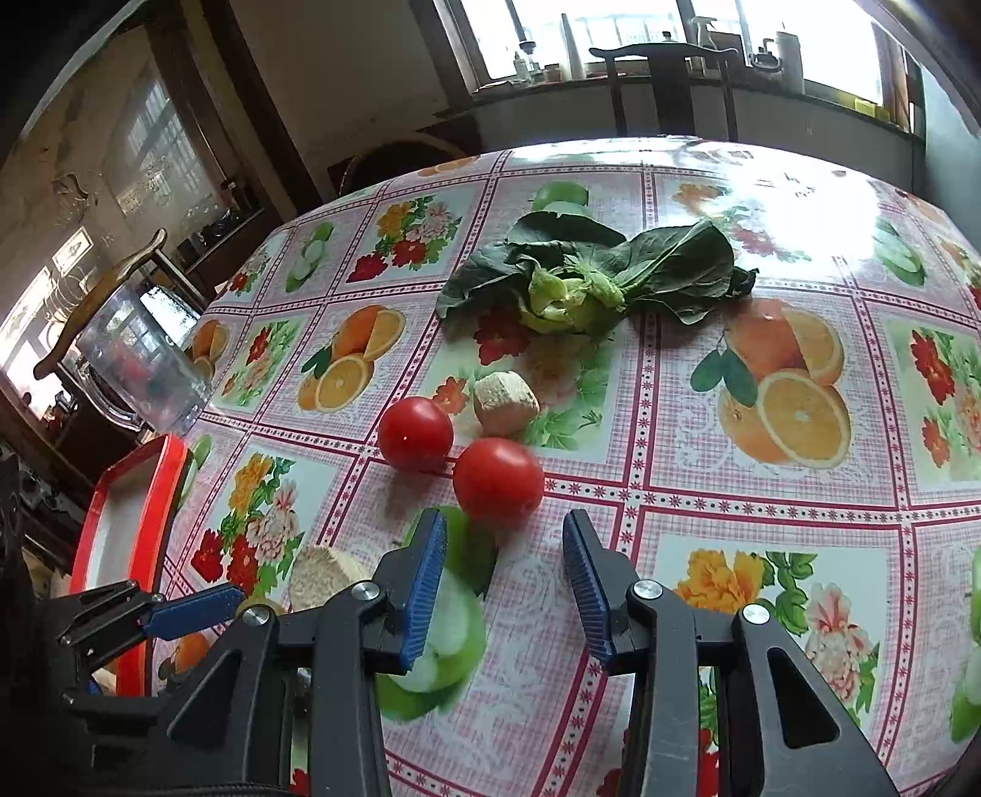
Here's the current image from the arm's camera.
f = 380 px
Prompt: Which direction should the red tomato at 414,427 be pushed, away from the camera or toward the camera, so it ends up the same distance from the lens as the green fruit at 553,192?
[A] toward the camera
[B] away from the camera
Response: B

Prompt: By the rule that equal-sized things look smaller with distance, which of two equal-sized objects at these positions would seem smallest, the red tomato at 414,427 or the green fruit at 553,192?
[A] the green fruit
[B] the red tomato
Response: A

